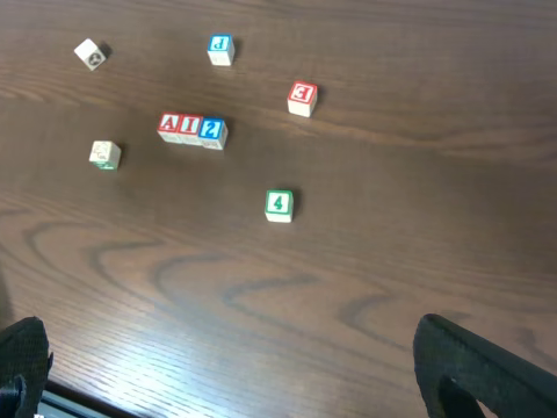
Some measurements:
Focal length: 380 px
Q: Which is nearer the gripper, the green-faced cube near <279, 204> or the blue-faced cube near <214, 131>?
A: the green-faced cube
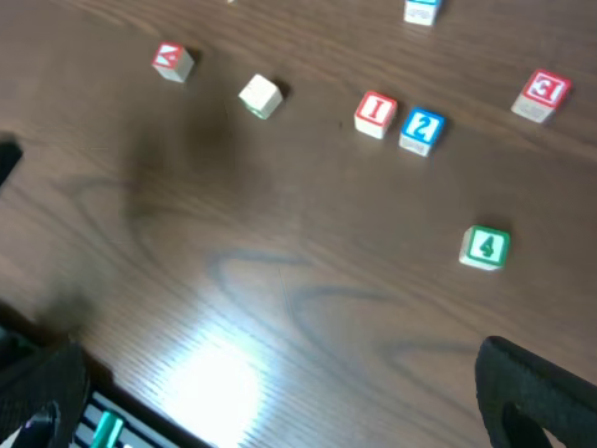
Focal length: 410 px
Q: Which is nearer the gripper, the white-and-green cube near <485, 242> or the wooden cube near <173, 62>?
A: the white-and-green cube
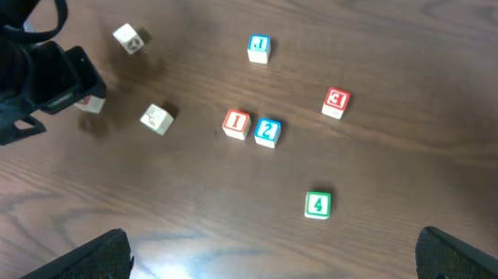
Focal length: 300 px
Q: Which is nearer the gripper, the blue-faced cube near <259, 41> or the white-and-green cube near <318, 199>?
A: the white-and-green cube
